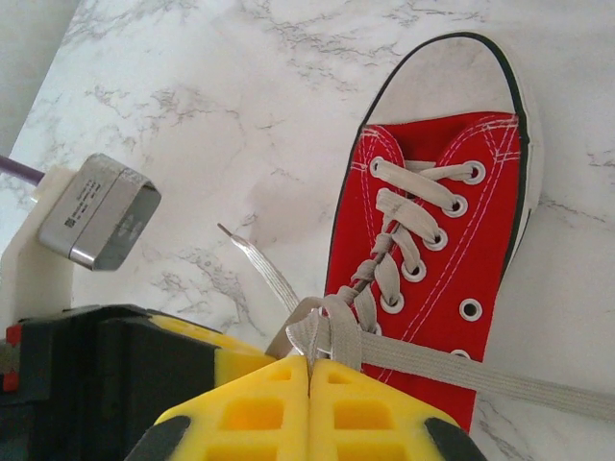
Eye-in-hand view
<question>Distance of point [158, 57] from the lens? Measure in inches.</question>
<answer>15.2</answer>
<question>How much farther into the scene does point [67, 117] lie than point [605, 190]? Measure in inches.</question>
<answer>11.6</answer>
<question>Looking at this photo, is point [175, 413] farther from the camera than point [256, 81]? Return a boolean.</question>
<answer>false</answer>
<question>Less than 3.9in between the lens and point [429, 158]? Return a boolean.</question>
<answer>false</answer>
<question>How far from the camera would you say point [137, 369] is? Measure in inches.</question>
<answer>5.4</answer>
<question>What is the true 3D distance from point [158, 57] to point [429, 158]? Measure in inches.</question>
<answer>13.3</answer>
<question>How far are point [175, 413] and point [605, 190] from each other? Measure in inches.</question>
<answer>7.3</answer>
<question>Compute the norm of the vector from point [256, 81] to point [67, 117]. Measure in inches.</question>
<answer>11.7</answer>
